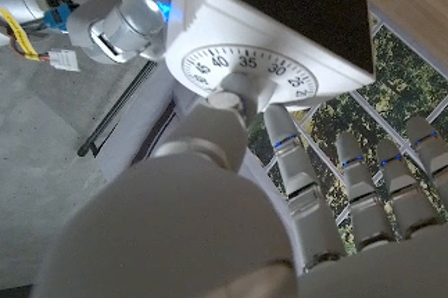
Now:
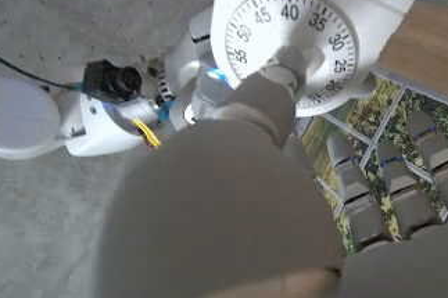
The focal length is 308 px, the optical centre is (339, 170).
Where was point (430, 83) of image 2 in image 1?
[407, 28]
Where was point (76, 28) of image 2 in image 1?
out of view
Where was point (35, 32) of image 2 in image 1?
out of view
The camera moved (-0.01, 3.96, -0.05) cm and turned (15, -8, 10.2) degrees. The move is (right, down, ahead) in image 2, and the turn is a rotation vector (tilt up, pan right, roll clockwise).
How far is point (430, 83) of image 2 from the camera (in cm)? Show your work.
Match in image 1: (407, 28)
Lens distortion: small, but non-square pixels can throw off triangulation
Depth ≈ 57.8 cm
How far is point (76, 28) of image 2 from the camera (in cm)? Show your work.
Match in image 1: out of view, so can't triangulate
Depth ≈ 65.3 cm
